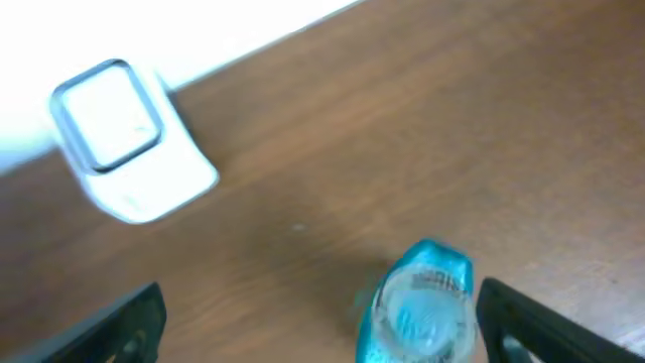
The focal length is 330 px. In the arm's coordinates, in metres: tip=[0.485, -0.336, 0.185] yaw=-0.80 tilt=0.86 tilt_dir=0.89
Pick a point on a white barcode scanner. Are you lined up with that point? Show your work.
White barcode scanner: pixel (142, 167)
Going straight down, the gripper lands at: (352, 310)
Gap right in the picture ≈ -0.166 m
Gap up in the picture ≈ 0.105 m
Picture right, in the arm's axes = (cos(yaw), sin(yaw)) = (cos(-0.80), sin(-0.80)) = (0.697, -0.717)
Picture up, in the arm's axes = (-sin(yaw), cos(yaw)) = (0.717, 0.697)
Move = gap right * picture right + gap up * picture up = -0.166 * (0.697, -0.717) + 0.105 * (0.717, 0.697) = (-0.040, 0.192) m
New position = tip + move = (0.485, -0.336) + (-0.040, 0.192) = (0.445, -0.144) m
Length of the move = sqrt((-0.040)^2 + 0.192^2) = 0.196 m
Lined up (within 0.02 m)? 0.196 >= 0.02, so no
